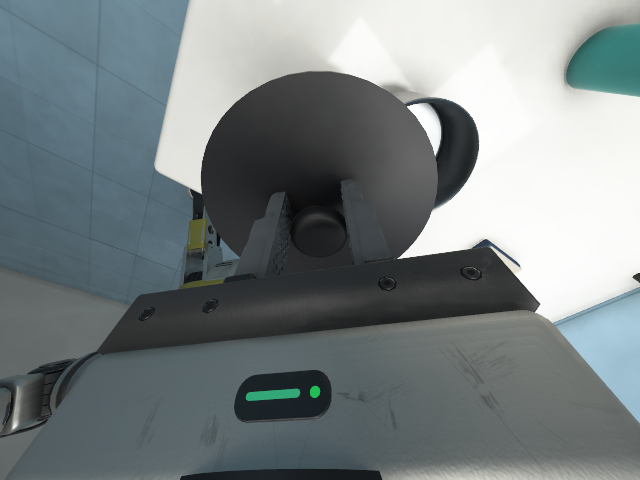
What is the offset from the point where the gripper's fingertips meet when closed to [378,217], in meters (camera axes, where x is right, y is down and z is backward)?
(0.044, 0.011, -0.011)

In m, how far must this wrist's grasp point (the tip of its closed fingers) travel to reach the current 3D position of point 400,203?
0.058

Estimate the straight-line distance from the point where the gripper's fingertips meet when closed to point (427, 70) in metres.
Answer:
0.303

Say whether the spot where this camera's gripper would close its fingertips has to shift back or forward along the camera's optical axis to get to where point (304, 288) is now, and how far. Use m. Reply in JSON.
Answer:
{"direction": "back", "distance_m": 0.086}

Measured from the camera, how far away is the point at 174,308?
6.8 centimetres

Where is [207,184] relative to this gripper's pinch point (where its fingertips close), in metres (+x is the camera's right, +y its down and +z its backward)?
(-0.070, -0.009, 0.003)

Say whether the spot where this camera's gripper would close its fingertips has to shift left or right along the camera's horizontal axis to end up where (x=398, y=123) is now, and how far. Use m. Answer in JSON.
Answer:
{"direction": "right", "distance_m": 0.046}

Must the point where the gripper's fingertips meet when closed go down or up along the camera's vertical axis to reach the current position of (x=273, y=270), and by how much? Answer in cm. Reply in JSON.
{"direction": "down", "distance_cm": 4.0}

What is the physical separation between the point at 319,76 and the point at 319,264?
5.06 inches

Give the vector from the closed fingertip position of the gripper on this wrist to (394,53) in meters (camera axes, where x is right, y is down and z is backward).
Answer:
(0.102, -0.221, -0.151)

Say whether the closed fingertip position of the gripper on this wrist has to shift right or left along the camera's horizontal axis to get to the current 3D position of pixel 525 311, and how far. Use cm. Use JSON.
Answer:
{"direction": "right", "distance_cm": 4.6}

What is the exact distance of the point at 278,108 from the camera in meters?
0.120

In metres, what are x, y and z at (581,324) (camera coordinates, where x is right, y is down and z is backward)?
(0.758, 0.245, -0.657)

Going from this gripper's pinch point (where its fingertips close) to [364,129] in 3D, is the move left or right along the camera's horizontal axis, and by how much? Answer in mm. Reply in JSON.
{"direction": "right", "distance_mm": 27}

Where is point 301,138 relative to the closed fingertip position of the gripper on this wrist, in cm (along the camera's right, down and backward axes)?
(-0.8, -3.0, 2.2)

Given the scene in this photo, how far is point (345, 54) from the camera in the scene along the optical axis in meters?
0.302

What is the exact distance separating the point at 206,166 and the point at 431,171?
14.0cm

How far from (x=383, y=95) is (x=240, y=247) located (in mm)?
141

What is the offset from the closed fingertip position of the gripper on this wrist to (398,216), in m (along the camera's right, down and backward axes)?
(0.058, 0.010, -0.011)

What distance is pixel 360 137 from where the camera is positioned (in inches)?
5.03
